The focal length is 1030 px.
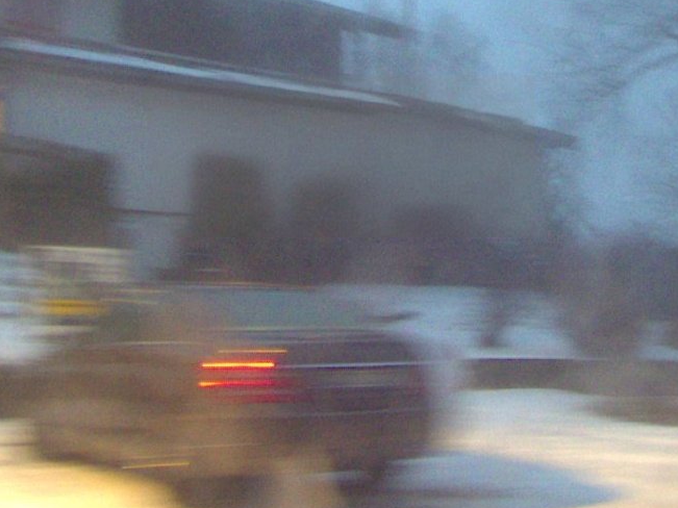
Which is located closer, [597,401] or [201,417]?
[201,417]

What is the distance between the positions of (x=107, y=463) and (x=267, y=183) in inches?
408

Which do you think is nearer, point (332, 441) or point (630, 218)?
point (332, 441)

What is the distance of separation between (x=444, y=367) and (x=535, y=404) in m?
6.36

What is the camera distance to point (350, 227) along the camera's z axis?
19.4 meters

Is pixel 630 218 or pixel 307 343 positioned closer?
pixel 307 343

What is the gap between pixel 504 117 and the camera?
26.6 metres

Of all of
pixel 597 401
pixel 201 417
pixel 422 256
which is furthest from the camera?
pixel 422 256

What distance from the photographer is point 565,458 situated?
8595mm

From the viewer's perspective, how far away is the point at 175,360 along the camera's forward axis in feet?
20.5

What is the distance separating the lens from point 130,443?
7.08 meters

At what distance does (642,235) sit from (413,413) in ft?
30.0

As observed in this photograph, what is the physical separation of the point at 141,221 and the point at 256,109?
12.4ft

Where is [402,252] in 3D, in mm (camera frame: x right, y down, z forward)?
(1674, -30, 26052)

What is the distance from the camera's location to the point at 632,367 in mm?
15143

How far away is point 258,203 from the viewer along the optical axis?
61.1ft

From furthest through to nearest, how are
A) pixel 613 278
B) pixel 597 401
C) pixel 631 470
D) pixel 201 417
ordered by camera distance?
pixel 613 278, pixel 597 401, pixel 631 470, pixel 201 417

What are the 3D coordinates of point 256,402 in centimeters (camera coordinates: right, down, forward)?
(-48, 84, 606)

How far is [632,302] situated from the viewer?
1431cm

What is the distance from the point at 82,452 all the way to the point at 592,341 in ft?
27.6

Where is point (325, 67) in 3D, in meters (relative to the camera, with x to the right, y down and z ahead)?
(-0.33, -5.28, 30.49)

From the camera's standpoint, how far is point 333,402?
6311 mm

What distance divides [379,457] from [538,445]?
3.30 metres
